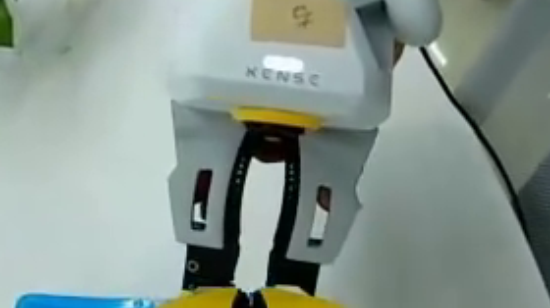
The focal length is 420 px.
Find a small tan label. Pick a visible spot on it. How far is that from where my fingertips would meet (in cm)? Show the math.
Where the fingertips would meet: at (257, 294), depth ~ 11.6 cm
Small tan label: at (287, 16), depth ~ 10.7 cm
Forward = object depth - fingertip depth = 10.7 - 11.6 = -0.9 cm
Right of the fingertips ~ 0.7 cm
Down from the fingertips ~ -8.1 cm
Distance = sqrt(forward**2 + right**2 + down**2) = sqrt((-0.9)**2 + 0.7**2 + (-8.1)**2) = 8.2 cm
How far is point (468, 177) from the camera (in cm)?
32.8
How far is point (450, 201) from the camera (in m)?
0.315
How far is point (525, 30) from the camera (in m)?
0.326
